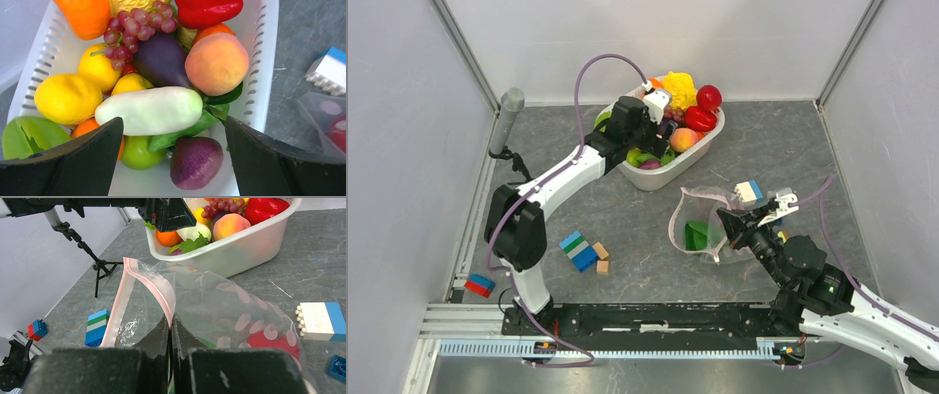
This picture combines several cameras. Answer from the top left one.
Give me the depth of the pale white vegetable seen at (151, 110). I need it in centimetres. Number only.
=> 20.0
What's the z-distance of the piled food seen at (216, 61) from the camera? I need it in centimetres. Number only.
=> 18.9
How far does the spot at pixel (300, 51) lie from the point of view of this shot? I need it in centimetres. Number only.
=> 34.1
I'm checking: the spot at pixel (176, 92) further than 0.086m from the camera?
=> Yes
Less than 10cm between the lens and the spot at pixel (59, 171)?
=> Yes
